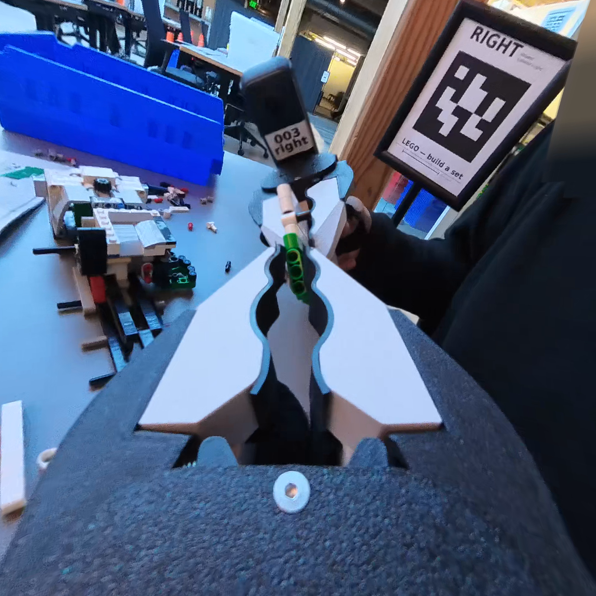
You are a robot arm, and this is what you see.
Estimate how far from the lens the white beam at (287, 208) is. 15.9 centimeters
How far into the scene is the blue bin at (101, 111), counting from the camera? 38.5 centimeters
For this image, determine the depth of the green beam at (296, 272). 14.3 centimeters
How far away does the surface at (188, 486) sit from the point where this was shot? 5.2 centimeters
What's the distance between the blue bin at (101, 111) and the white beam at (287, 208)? 39.5 centimeters
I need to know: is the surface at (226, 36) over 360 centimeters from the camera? Yep
